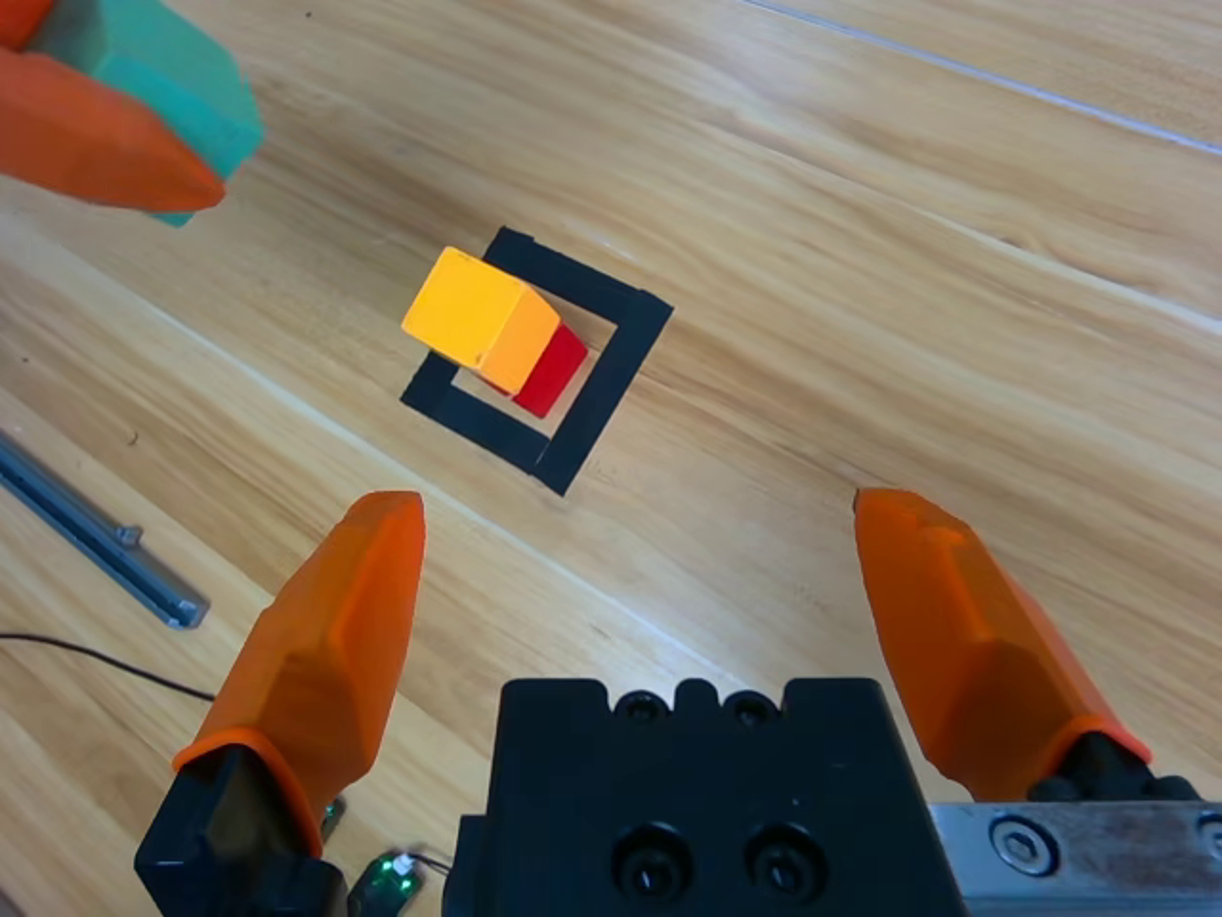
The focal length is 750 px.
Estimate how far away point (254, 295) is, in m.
0.41
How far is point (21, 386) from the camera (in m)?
0.45
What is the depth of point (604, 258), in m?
0.36
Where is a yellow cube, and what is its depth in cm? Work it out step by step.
Position in the image: (485, 319)
Opposite edges: (425, 284), (542, 353)
Size in pixels = √((542 − 425)² + (353 − 284)²) = 136 px
Physical size ≈ 5.3 cm
Distance from the camera = focal length × physical size / size in pixels = 750 × 5.3 / 136 = 29.2 cm
